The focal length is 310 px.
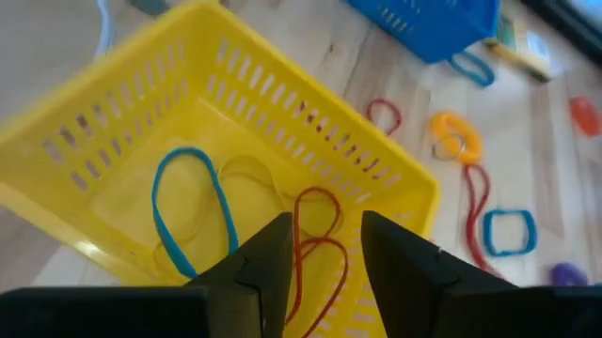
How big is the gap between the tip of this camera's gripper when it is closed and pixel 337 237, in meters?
0.079

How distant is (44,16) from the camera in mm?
164

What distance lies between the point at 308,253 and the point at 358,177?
0.172 feet

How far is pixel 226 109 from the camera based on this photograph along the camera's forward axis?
0.591 feet

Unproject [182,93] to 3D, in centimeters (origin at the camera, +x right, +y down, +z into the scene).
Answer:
(-6.6, -4.3, 16.7)

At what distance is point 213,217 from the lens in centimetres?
16.1

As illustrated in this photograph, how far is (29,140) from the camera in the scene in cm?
9.6

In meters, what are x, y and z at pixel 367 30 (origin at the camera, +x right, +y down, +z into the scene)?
(0.059, -0.130, 0.277)

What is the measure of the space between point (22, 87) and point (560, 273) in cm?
39.8

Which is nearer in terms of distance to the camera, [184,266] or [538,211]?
[184,266]

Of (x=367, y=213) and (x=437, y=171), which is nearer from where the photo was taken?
(x=367, y=213)

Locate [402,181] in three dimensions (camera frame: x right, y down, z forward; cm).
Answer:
(5.4, 0.5, 16.5)

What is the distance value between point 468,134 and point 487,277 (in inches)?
9.78

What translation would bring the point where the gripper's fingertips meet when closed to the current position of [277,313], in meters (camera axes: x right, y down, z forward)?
(-0.017, 0.016, -0.035)

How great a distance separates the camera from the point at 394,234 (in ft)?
0.277

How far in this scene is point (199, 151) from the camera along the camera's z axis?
0.547 ft

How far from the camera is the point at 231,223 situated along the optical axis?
160 mm

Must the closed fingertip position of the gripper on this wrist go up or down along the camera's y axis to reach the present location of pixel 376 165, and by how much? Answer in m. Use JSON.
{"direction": "up", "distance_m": 0.022}

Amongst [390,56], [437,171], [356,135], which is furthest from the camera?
[390,56]

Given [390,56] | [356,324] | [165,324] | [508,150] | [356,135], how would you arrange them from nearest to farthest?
[165,324] → [356,324] → [356,135] → [390,56] → [508,150]

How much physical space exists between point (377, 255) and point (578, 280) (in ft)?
0.953

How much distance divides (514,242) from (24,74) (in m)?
0.352

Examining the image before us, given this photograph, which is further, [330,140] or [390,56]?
[390,56]

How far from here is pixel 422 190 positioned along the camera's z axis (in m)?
0.161

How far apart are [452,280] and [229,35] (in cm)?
13.7

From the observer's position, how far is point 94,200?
139 mm

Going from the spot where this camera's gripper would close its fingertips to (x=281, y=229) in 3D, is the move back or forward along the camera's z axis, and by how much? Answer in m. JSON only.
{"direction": "back", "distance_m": 0.021}
